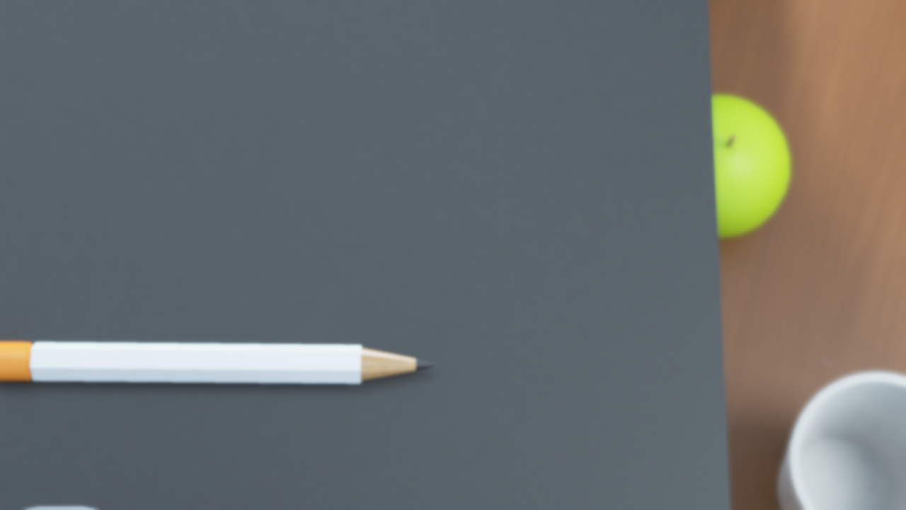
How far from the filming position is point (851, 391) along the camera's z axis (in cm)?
70.1

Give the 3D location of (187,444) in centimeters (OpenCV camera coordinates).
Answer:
(-5.4, 3.9, 36.2)

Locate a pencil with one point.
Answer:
[199,363]

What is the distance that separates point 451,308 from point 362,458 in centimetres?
3.7

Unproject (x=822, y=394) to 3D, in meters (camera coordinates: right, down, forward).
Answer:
(0.144, 0.054, 0.691)

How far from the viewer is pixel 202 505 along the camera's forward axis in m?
0.359

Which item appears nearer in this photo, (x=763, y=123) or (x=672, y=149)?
(x=672, y=149)

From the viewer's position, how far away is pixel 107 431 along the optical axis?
1.190 ft

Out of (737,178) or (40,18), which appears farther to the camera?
(737,178)

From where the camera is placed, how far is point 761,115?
75.4 centimetres

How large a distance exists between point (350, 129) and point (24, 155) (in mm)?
69

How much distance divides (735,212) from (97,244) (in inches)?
16.49

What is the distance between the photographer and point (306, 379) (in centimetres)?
36.2

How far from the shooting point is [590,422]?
0.366 m

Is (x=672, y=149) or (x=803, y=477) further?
(x=803, y=477)

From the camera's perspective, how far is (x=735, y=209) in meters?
0.743

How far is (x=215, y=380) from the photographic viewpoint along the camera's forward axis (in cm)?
36.2

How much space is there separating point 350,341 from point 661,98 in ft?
0.282
